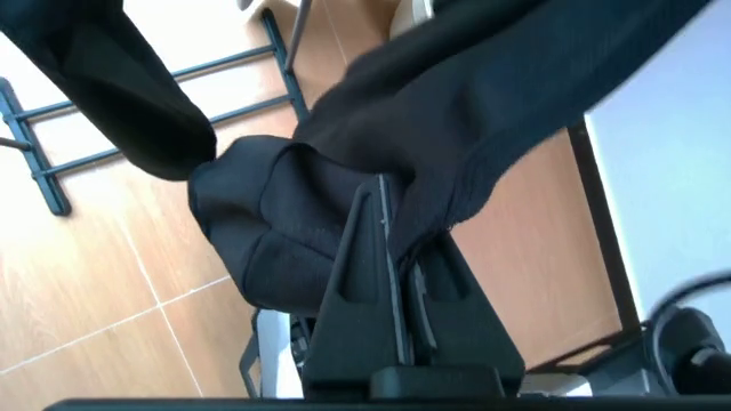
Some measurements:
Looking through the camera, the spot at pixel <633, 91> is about 1188 mm away.
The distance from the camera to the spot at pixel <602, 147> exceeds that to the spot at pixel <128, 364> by 282 mm.
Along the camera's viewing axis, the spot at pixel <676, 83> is 1069 mm out.
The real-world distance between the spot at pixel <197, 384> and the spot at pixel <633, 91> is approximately 1650 mm.
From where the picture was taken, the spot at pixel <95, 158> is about 1038 mm away.
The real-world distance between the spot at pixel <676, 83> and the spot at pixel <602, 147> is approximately 318 mm.
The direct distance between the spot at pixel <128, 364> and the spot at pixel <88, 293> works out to 235 mm.
